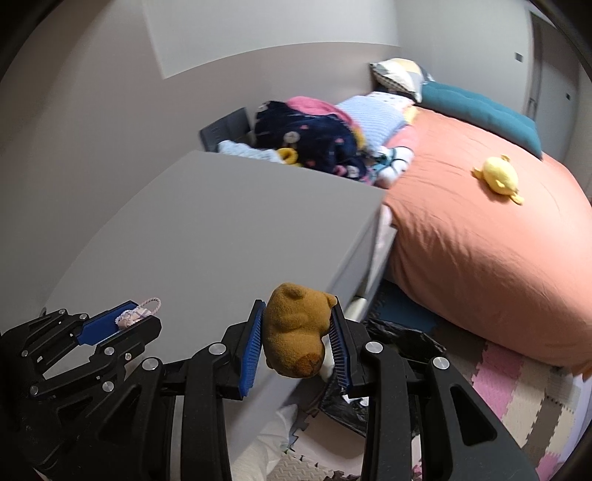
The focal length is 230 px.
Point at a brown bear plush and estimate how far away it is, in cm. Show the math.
Location: (296, 314)
Endpoints: (262, 323), (321, 337)
Size in the image = √((321 − 262)² + (337 − 323)²) = 61 px
Actual size ≈ 2.7 cm
Distance = focal length × actual size ÷ size in the image = 230 × 2.7 ÷ 61 = 10.2 cm
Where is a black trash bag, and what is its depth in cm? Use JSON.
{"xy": [414, 345], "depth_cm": 65.4}
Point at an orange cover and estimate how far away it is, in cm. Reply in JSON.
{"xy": [451, 228], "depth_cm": 59.6}
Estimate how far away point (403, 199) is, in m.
0.67
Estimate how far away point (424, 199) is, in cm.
66.5
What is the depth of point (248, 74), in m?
0.54
